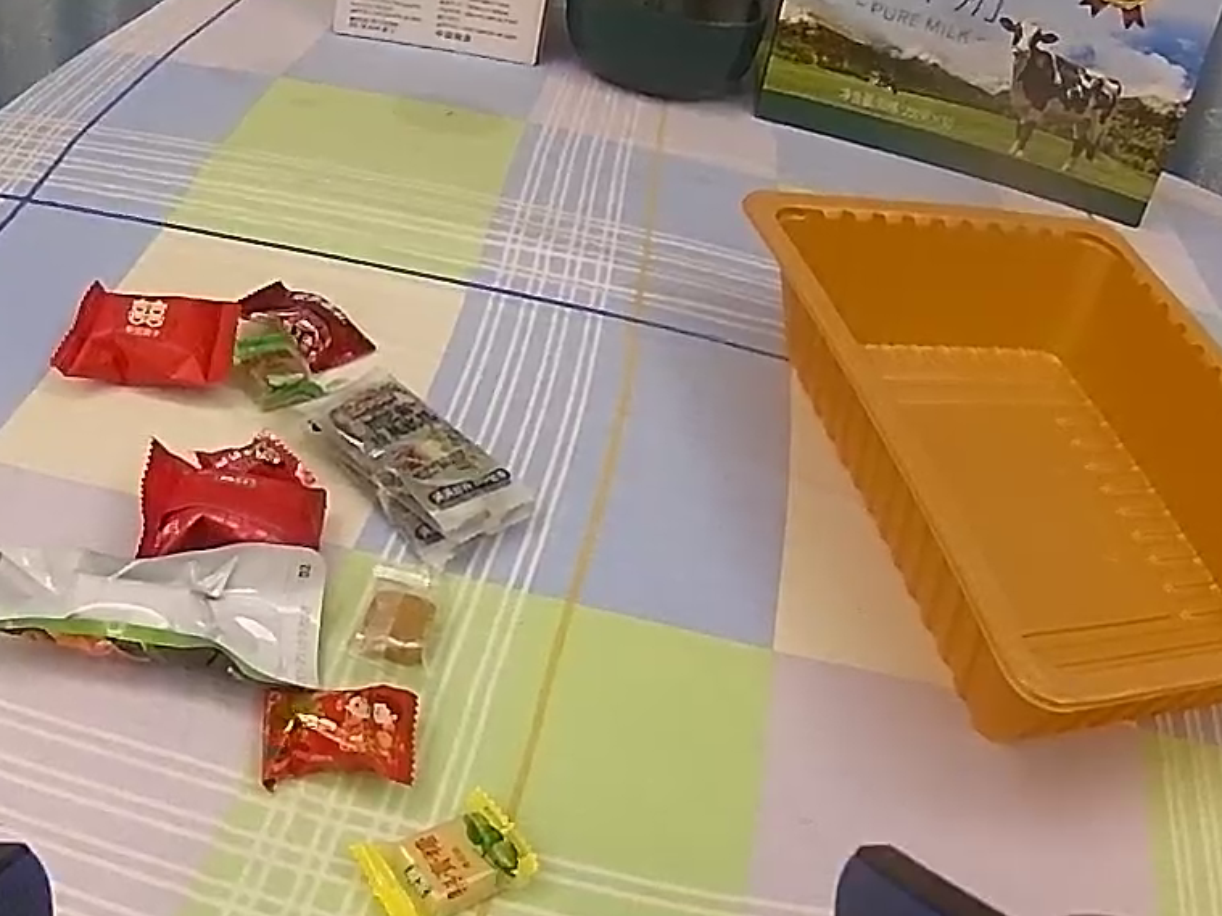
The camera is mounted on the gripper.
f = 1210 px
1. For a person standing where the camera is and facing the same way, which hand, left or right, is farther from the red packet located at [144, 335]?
right
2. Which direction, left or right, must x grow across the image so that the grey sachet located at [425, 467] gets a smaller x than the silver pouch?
left
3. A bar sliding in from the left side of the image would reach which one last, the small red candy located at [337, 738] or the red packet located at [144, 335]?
the small red candy
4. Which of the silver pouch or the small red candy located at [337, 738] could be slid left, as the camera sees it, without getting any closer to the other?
the silver pouch
